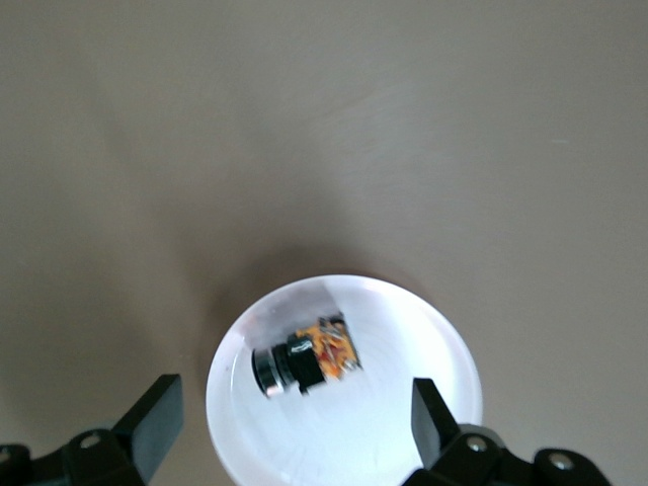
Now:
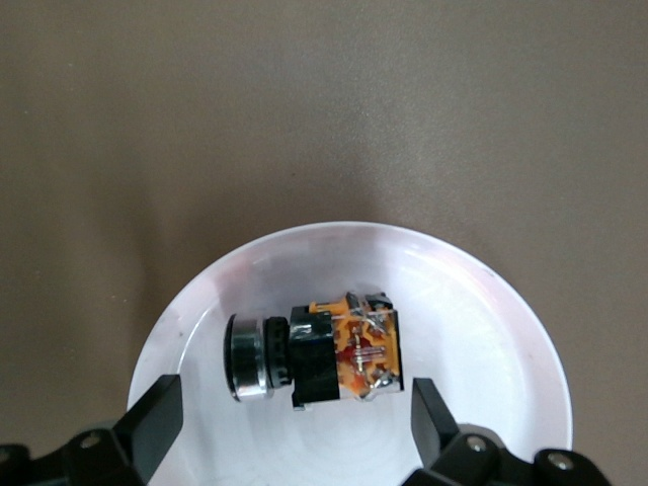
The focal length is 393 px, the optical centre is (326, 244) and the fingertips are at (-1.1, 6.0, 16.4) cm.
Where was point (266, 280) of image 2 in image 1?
[269, 323]
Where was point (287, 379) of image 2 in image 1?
[293, 378]
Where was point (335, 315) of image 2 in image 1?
[312, 335]
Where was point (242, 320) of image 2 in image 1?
[259, 351]
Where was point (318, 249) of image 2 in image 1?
[295, 297]
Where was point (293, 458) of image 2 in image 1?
[316, 427]
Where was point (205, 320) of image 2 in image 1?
[239, 355]
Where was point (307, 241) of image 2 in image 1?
[287, 295]
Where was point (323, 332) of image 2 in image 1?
[306, 347]
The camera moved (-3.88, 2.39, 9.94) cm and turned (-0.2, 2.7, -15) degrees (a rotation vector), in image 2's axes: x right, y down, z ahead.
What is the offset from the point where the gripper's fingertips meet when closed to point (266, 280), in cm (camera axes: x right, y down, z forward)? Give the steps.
Same point in image 1: (269, 323)
Lens distortion: small
With the camera's turn undone = (269, 323) rotated by (0.2, -2.7, 15) degrees = (232, 302)
Shift in x = 232 - 266 = -34 px
Pixels from centre = 232 - 326 = -94 px
Depth = (focal length * move right - pixels from centre * move ahead) / shift = (393 * (-3.88) - (-94) * 9.94) / (-34) = (-1524.84 - (-934.36)) / (-34) = -590.48 / (-34) = 17.4 cm
Right of the camera = (x - centre x) * depth / focal length = (266 - 326) * 17.4 / 393 = -2.7 cm
Down from the camera = (y - centre y) * depth / focal length = (280 - 244) * 17.4 / 393 = 1.6 cm
Offset = (right, down, depth) - fingertips = (-2.7, 1.6, 17.4) - (-1.1, 6.0, 16.4) = (-1.6, -4.4, 1.0) cm
Is that point where the fingertips would close? no
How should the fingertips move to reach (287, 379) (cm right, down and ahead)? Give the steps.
Same point in image 1: (293, 378)
Lens distortion: small
With the camera's turn undone = (293, 378) rotated by (0.2, -2.7, 15) degrees = (241, 362)
Shift in x = 241 - 287 = -46 px
Pixels from centre = 241 - 326 = -85 px
Depth = (focal length * move right - pixels from centre * move ahead) / shift = (393 * (-3.88) - (-85) * 9.94) / (-46) = (-1524.84 - (-844.9)) / (-46) = -679.94 / (-46) = 14.8 cm
Right of the camera = (x - centre x) * depth / focal length = (287 - 326) * 14.8 / 393 = -1.5 cm
Down from the camera = (y - centre y) * depth / focal length = (379 - 244) * 14.8 / 393 = 5.1 cm
Offset = (right, down, depth) - fingertips = (-1.5, 5.1, 14.8) - (-1.1, 6.0, 16.4) = (-0.4, -0.9, -1.6) cm
Is that point where the fingertips would close? maybe
